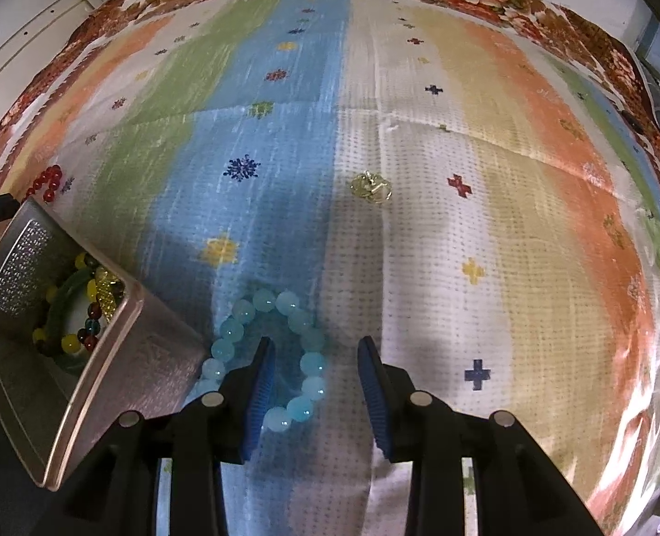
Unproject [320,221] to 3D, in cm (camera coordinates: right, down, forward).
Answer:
(-0.5, -2.6, 15.7)

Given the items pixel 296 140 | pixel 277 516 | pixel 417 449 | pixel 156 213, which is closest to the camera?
pixel 417 449

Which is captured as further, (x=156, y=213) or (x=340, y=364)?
(x=156, y=213)

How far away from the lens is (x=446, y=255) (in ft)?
0.493

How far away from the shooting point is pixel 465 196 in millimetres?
167

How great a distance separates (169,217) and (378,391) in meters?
0.156

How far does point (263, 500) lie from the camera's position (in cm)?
9.6

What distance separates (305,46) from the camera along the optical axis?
0.772ft

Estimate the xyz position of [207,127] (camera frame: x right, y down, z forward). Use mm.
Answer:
(-94, -110, 187)

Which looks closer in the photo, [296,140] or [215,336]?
[215,336]

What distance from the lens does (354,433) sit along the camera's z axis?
11.2cm

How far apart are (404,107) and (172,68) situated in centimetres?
26.6

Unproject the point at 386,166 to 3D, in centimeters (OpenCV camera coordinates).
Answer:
(3.6, -6.6, 17.3)

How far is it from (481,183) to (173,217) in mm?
208

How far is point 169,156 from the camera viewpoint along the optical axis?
17.8 centimetres

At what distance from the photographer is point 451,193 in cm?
16.7

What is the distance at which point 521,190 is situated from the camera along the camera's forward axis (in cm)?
17.3

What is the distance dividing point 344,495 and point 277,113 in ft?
0.795

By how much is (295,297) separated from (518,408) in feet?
0.450

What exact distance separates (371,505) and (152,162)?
260 millimetres

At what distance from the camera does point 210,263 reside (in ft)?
0.483

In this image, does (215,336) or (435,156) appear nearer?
(215,336)

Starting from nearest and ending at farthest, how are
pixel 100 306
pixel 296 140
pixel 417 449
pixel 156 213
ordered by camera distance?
pixel 417 449 < pixel 100 306 < pixel 156 213 < pixel 296 140
